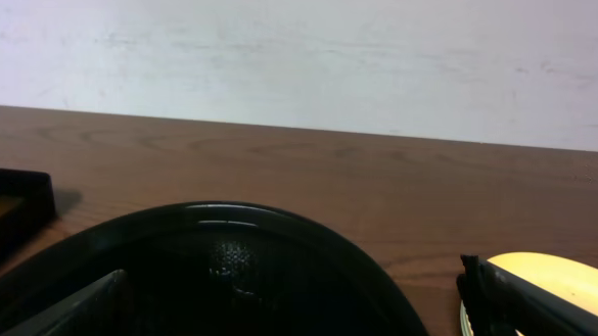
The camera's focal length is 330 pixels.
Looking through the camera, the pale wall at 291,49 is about 0.548 m away.
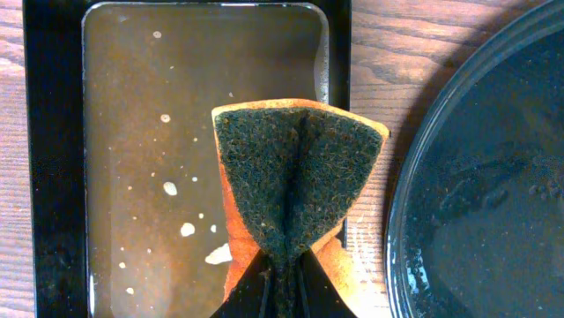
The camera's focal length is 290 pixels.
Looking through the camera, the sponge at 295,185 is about 0.092 m away.
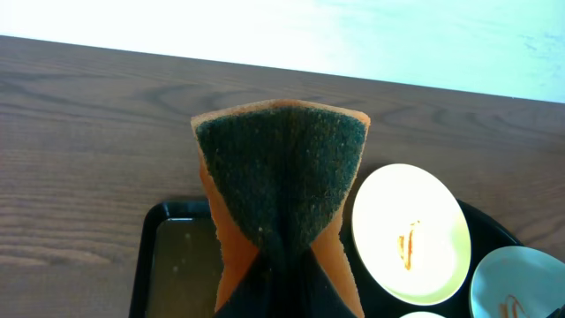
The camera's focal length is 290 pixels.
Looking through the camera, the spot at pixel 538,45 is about 0.546 m away.
